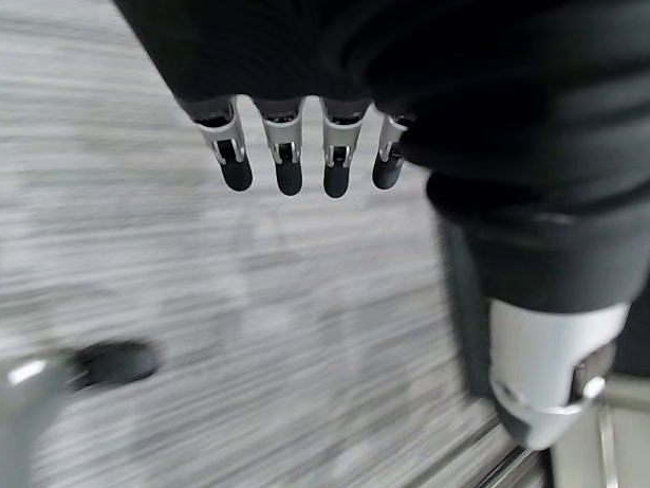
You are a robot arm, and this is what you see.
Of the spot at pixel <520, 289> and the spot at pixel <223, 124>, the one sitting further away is the spot at pixel <223, 124>.
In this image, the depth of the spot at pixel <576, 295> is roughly 58 millimetres.
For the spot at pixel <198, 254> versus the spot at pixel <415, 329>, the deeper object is the spot at pixel <415, 329>.
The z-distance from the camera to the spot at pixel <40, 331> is 488 millimetres.
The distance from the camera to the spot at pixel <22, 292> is 484 millimetres.
